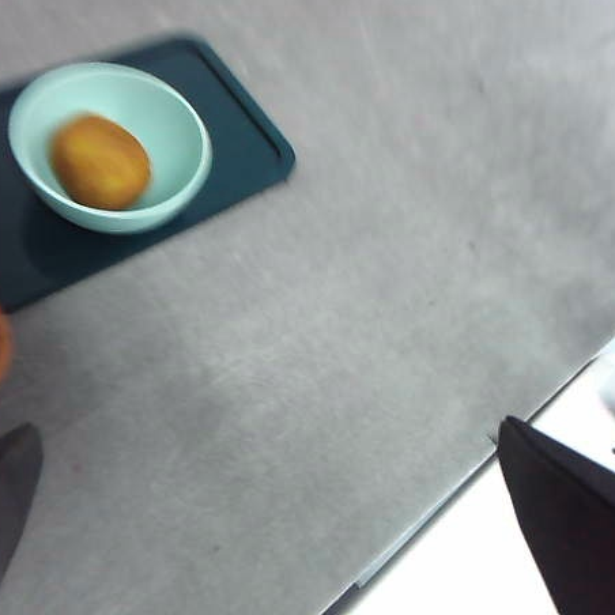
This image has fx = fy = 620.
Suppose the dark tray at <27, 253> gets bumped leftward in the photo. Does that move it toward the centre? No
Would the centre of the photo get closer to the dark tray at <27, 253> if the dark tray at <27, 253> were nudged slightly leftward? No
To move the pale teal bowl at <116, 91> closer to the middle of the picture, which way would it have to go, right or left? Right
